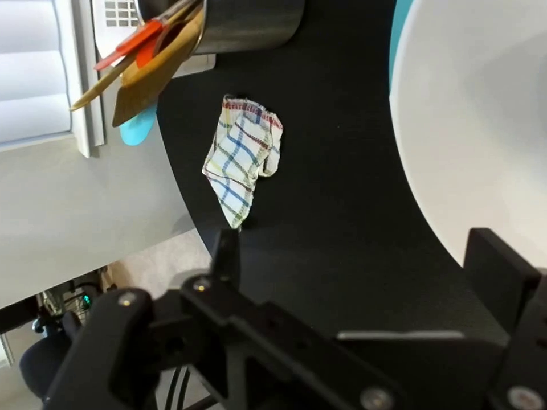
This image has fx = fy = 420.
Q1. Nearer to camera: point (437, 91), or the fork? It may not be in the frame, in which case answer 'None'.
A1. None

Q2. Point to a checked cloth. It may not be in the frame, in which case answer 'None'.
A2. (241, 154)

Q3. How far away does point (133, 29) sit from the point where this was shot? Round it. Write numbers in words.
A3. twenty-eight inches

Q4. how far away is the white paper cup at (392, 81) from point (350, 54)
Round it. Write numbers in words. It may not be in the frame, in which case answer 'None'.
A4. None

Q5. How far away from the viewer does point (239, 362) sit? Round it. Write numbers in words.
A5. four inches

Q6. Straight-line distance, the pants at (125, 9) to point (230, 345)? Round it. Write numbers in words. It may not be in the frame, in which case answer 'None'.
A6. None

